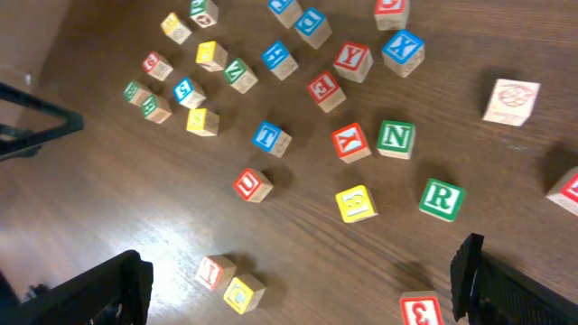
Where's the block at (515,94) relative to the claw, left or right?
right
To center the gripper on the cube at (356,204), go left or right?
right
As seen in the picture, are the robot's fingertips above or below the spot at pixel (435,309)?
above
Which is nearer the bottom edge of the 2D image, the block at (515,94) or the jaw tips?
the jaw tips
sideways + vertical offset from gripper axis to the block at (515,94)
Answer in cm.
19.6 centimetres right and 2.0 centimetres up
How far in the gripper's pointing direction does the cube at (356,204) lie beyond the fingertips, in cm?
17.5 centimetres
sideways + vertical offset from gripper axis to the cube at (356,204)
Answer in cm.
6.8 centimetres right and 8.8 centimetres down
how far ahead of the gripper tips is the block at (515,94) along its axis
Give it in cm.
18.2 centimetres
